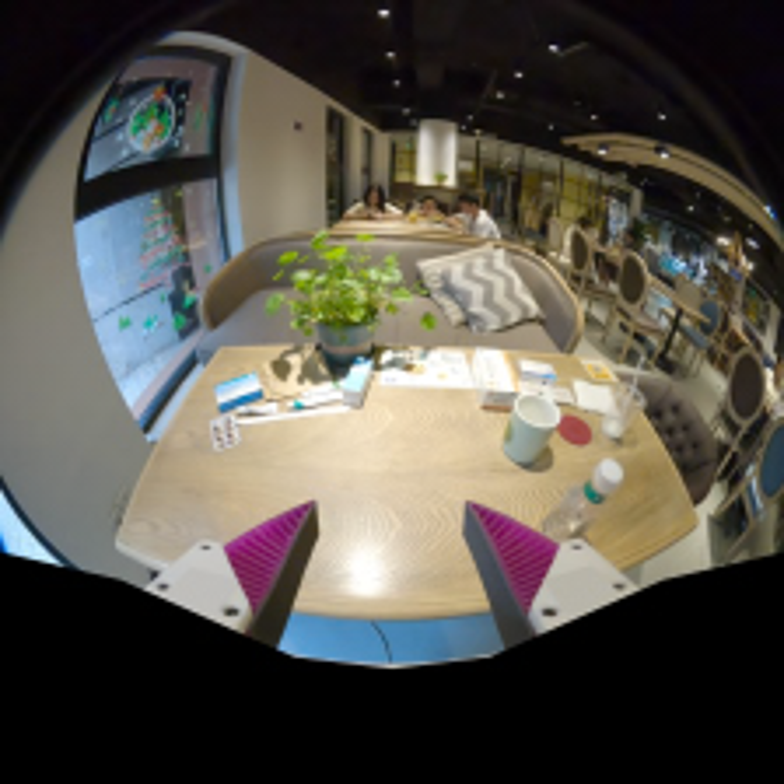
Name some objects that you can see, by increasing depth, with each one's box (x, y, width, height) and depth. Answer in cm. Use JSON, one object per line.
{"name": "clear plastic bottle", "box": [542, 458, 81, 84], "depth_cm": 33.5}
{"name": "clear drinking glass", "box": [602, 382, 46, 56], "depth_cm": 48.6}
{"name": "white mug", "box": [504, 396, 56, 70], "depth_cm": 51.4}
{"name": "pill blister pack", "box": [210, 416, 32, 36], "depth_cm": 53.2}
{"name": "red round coaster", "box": [556, 416, 36, 28], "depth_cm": 56.9}
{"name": "blue and white box", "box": [214, 374, 48, 39], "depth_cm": 58.5}
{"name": "green potted plant", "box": [266, 231, 161, 133], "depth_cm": 58.9}
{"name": "blue and white box", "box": [340, 357, 34, 49], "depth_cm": 59.1}
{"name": "white paper sheet", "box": [574, 382, 38, 31], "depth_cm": 65.0}
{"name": "chevron patterned cushion", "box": [441, 248, 101, 84], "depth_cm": 132.1}
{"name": "gray sofa", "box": [196, 224, 388, 140], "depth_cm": 137.3}
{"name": "chevron patterned cushion", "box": [416, 245, 78, 81], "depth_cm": 144.3}
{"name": "chair", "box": [602, 252, 63, 112], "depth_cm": 186.0}
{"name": "chair", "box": [567, 228, 49, 84], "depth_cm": 247.9}

